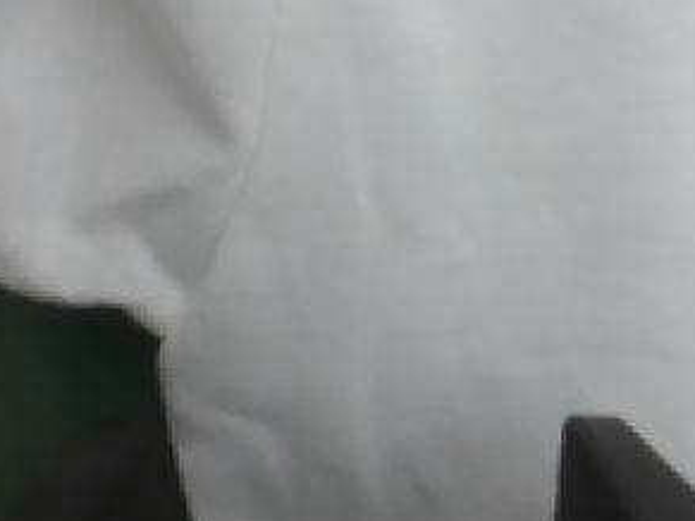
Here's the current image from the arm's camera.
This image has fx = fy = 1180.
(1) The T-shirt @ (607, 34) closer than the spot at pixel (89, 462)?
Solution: no
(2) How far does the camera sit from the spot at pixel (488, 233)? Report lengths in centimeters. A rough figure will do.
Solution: about 15 cm
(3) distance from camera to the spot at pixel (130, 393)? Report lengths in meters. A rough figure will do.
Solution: about 0.15 m
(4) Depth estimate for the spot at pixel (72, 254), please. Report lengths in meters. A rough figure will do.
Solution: about 0.15 m
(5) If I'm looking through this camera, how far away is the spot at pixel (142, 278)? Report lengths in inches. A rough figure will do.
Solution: about 6 in
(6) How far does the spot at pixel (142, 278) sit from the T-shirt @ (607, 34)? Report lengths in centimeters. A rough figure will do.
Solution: about 7 cm
